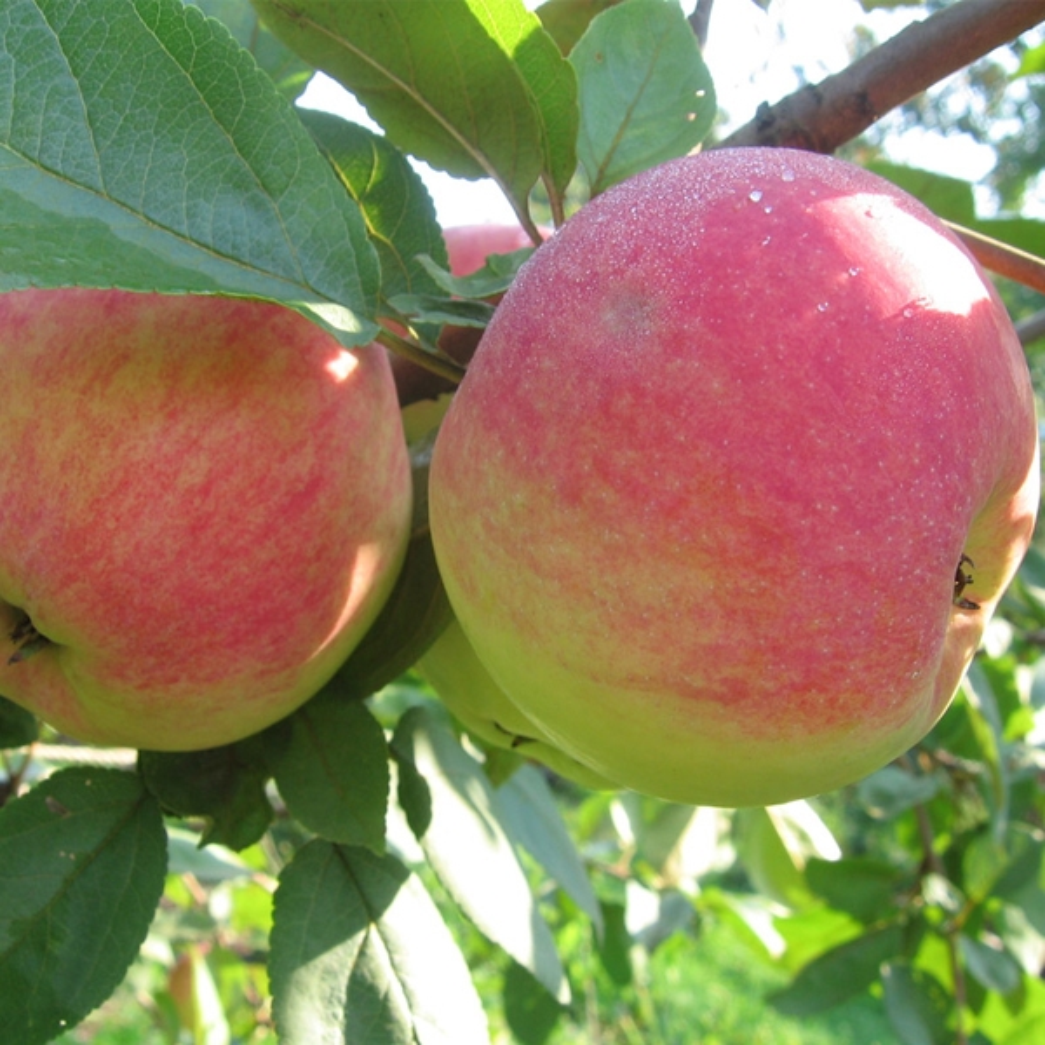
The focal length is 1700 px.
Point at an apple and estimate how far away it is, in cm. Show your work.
Pixel: (739, 478)
Edges: (645, 791), (833, 159)
Apparent span = sqrt((833 - 645)**2 + (791 - 159)**2) = 659 px
Actual span ~ 7.6 cm
Distance from the camera = focal length * actual span / apparent span = 1700 * 7.6 / 659 = 19.6 cm
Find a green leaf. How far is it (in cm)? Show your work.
Pixel: (478, 850)
Edges: (411, 707), (561, 1000)
Apparent span = sqrt((561 - 411)**2 + (1000 - 707)**2) = 329 px
Actual span ~ 5.4 cm
Distance from the camera = focal length * actual span / apparent span = 1700 * 5.4 / 329 = 27.9 cm
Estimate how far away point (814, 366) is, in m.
0.191
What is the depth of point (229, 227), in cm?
21.1
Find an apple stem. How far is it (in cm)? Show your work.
Pixel: (422, 356)
Edges: (378, 335), (462, 377)
Apparent span = sqrt((462 - 378)**2 + (377 - 335)**2) = 94 px
Actual span ~ 1.3 cm
Distance from the camera = focal length * actual span / apparent span = 1700 * 1.3 / 94 = 23.5 cm
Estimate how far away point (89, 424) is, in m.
0.208
